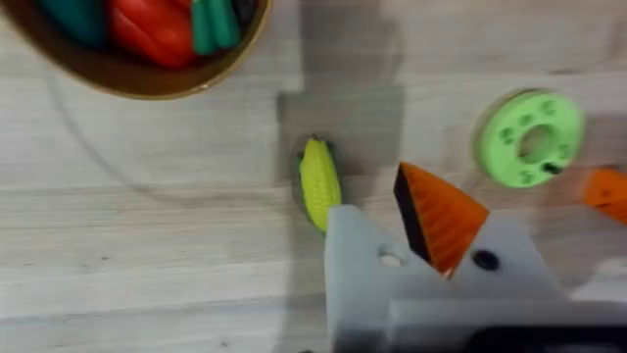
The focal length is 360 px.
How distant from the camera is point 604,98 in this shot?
13.41 inches

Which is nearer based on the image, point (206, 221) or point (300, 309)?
point (206, 221)

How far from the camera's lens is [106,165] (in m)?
0.306

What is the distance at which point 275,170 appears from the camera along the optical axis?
324mm

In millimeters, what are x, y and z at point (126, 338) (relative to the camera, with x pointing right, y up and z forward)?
(-180, -156, 350)

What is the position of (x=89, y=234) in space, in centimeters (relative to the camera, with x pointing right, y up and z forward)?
(-19.8, -4.9, 31.9)

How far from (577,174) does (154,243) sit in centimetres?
42.1

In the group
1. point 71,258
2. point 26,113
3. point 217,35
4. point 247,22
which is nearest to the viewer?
point 217,35

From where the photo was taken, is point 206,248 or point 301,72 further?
point 206,248

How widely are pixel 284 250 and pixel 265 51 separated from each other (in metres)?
0.182

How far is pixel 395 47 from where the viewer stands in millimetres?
304

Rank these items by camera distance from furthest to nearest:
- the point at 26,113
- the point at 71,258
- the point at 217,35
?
the point at 71,258 > the point at 26,113 > the point at 217,35

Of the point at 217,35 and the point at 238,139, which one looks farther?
the point at 238,139

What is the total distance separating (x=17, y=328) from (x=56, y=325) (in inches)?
1.33

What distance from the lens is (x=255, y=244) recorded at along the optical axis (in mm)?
341

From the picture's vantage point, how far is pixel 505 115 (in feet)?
1.075

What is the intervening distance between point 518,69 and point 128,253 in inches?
15.46

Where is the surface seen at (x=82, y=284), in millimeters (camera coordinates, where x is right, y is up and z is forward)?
(-211, -97, 330)

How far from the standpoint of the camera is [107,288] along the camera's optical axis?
0.334 meters

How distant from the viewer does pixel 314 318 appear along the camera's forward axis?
370 mm

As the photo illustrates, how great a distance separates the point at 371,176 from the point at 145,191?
205 mm

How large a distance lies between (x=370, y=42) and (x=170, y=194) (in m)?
0.218

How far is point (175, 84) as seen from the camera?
0.225 m
